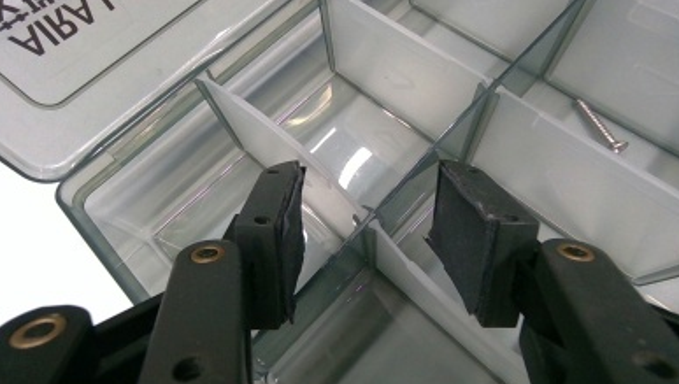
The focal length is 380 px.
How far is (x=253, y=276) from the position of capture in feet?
0.235

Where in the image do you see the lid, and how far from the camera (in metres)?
(85, 62), 0.175 metres

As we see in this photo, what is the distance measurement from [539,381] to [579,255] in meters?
0.023

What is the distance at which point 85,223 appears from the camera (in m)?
0.098

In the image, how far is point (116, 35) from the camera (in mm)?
179

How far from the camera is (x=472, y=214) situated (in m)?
0.075

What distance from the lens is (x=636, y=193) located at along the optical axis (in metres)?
0.087

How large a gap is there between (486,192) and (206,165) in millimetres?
104

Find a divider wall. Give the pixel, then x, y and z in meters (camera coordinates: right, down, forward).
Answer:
(411, 279), at (0.018, 0.022, 0.097)

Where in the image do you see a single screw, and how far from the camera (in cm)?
(600, 125), 13.2 cm

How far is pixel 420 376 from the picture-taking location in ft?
0.355

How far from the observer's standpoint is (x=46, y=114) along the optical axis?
16.4 cm

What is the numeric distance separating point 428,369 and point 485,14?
0.125m

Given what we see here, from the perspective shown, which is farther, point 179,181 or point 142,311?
point 179,181

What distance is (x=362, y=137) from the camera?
142 millimetres

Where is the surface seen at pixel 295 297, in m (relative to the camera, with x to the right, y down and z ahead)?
(-0.009, 0.022, 0.080)

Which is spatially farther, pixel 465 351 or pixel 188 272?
pixel 465 351

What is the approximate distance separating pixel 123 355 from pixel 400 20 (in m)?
0.155

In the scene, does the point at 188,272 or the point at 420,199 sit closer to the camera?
the point at 188,272

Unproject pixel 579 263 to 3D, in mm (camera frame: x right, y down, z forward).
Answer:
(40, 12, 62)
